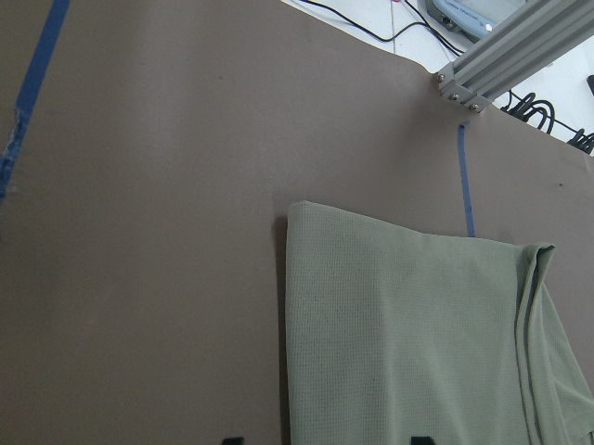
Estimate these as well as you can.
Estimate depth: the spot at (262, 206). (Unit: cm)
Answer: 33.0 centimetres
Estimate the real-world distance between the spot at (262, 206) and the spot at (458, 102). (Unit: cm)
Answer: 29.7 centimetres
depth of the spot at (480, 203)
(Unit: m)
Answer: 0.465 metres
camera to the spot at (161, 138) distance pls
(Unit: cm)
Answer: 30.7 centimetres
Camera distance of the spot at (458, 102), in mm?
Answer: 496 millimetres
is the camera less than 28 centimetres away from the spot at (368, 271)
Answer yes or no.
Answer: no
